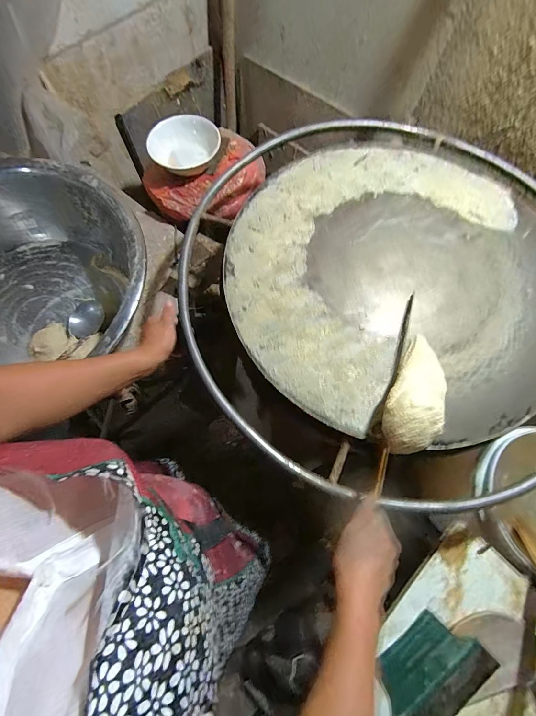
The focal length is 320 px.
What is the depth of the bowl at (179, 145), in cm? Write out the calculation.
Opposite edges: (146, 145), (220, 145)
Real span ≈ 19.7 cm
Span in pixels = 220 − 146 = 74 px
Depth = focal length × real span / span in pixels = 320 × 19.7 / 74 = 85.2 cm
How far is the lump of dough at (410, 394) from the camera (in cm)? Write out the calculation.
Opposite edges: (421, 334), (395, 455)
Real span ≈ 18.4 cm
Span in pixels = √((421 − 395)² + (455 − 334)²) = 124 px
Depth = focal length × real span / span in pixels = 320 × 18.4 / 124 = 47.5 cm
